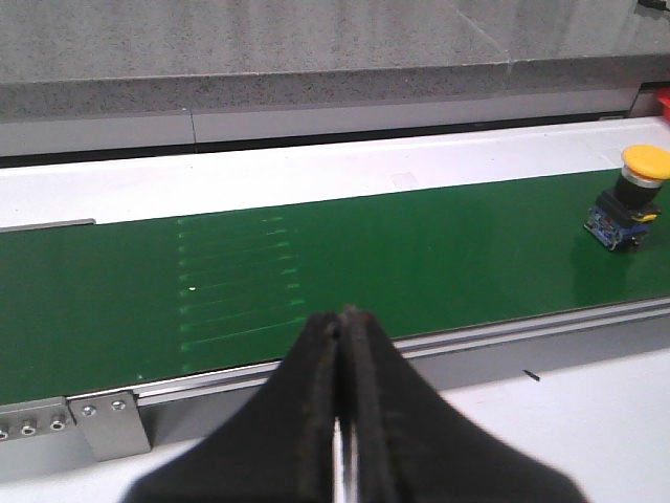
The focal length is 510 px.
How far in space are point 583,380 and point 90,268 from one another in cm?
36.7

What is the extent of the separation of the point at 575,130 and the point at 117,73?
1.819 ft

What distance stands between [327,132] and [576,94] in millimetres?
325

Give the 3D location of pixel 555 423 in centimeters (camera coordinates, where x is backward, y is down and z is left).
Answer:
(-36.2, 13.7, -15.3)

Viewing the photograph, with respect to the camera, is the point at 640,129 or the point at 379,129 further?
the point at 640,129

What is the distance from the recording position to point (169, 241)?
38.6 centimetres

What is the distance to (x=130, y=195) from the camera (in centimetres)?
53.2

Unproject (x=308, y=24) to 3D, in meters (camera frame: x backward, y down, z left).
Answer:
(-0.658, -0.260, 0.035)

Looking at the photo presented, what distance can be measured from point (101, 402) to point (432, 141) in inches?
18.77

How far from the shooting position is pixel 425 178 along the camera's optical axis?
1.902 ft

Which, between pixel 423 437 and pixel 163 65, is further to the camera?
pixel 163 65

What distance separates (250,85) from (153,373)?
0.347m

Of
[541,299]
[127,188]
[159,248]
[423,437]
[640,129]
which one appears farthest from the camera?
[640,129]

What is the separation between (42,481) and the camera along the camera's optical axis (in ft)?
1.054

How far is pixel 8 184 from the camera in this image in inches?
21.10

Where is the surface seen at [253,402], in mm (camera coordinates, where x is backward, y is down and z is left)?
(-78, 26, 12)

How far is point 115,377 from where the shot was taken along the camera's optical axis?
29.8 centimetres

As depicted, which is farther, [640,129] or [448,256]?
[640,129]

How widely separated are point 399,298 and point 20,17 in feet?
1.949

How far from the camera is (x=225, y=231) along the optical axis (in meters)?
0.398

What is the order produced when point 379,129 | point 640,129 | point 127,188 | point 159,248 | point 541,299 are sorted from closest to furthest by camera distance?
point 541,299 → point 159,248 → point 127,188 → point 379,129 → point 640,129

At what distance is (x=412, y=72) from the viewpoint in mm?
581

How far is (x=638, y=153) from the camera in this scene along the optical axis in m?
0.365
